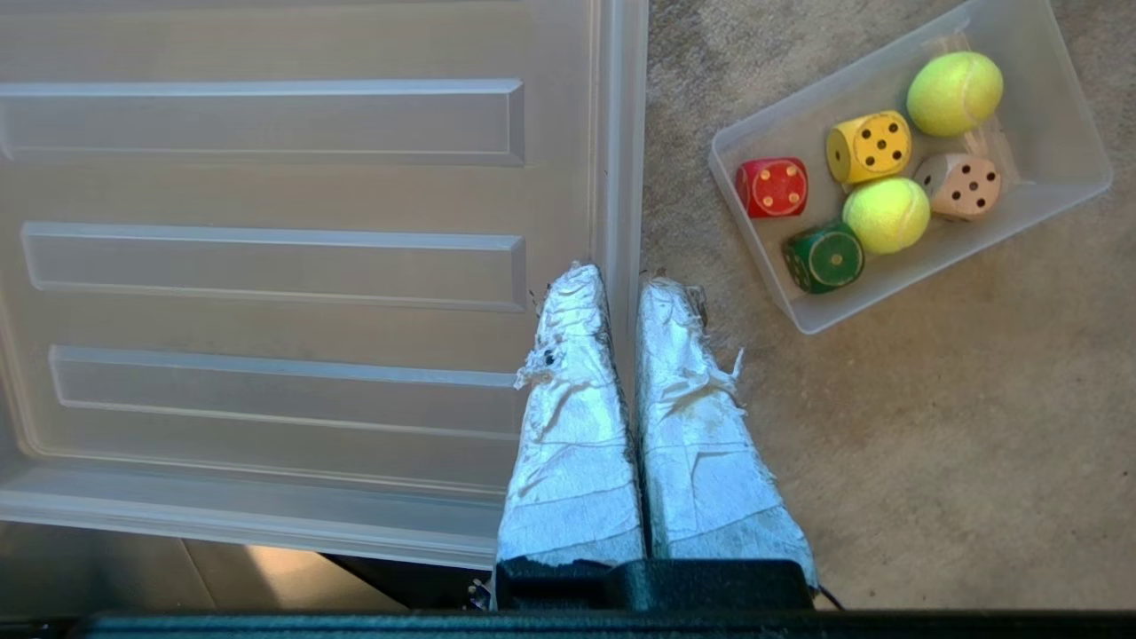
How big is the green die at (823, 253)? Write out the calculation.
Physical size ≈ 5.3 cm
Endpoints: (813, 228), (836, 287)
Size in the image = √((836 − 813)² + (287 − 228)²) = 63 px
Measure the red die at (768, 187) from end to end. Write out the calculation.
Physical size ≈ 5.4 cm
Endpoints: (738, 189), (807, 185)
Size in the image = √((807 − 738)² + (189 − 185)²) = 69 px
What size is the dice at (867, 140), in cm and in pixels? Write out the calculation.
Physical size ≈ 5.0 cm
Endpoints: (862, 116), (876, 177)
Size in the image = √((876 − 862)² + (177 − 116)²) = 63 px
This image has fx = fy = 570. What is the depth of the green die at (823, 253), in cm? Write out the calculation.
Depth = focal length × physical size / size in the image = 570 × 5.3 / 63 = 48.0 cm
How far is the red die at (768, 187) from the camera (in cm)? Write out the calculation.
Depth = focal length × physical size / size in the image = 570 × 5.4 / 69 = 44.6 cm
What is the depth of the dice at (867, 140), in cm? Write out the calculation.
Depth = focal length × physical size / size in the image = 570 × 5.0 / 63 = 45.2 cm
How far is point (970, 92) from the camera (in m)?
0.432
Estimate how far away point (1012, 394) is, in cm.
53.2
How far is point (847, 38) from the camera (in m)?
0.485
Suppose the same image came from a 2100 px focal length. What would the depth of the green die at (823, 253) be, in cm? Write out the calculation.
Depth = focal length × physical size / size in the image = 2100 × 5.3 / 63 = 176.7 cm
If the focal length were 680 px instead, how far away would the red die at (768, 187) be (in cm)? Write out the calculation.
Depth = focal length × physical size / size in the image = 680 × 5.4 / 69 = 53.2 cm
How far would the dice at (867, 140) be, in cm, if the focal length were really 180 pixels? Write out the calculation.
Depth = focal length × physical size / size in the image = 180 × 5.0 / 63 = 14.3 cm
